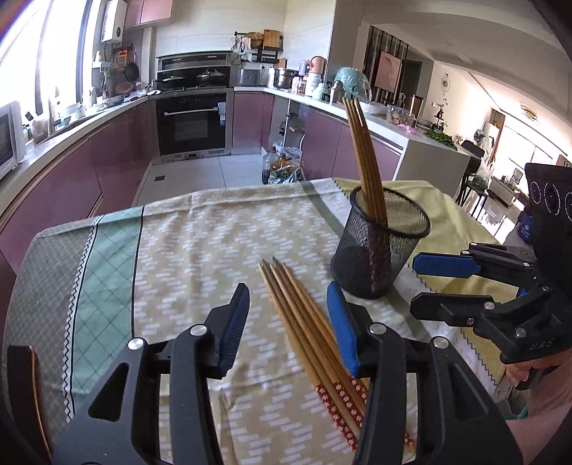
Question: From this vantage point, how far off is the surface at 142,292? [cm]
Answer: Approximately 19 centimetres

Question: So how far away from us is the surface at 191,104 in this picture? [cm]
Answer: Approximately 181 centimetres

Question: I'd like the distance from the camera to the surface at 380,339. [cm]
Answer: Approximately 7 centimetres

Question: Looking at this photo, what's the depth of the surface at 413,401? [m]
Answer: Approximately 0.13 metres

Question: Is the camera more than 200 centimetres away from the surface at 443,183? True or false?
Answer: False

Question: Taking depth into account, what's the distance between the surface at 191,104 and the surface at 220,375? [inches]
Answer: Approximately 95 inches

